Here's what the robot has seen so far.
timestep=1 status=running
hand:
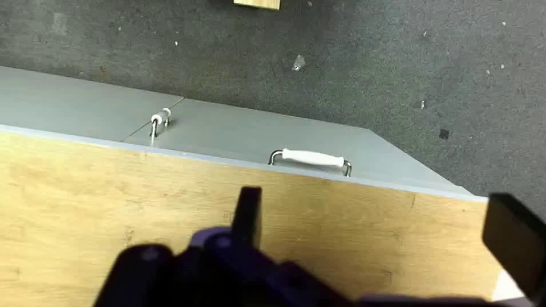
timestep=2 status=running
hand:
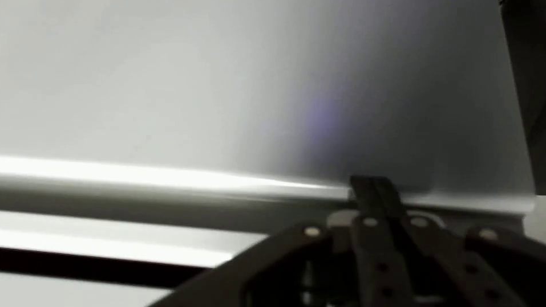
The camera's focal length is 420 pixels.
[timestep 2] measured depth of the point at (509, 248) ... 0.11 m
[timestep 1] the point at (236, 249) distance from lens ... 0.11 m
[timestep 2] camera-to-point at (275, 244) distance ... 0.11 m
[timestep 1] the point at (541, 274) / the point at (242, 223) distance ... 0.09 m
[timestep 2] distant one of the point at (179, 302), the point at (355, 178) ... The point at (355, 178)
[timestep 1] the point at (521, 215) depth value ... 0.14 m
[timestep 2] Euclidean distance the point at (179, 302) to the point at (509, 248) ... 0.09 m
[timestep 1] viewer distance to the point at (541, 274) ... 0.12 m
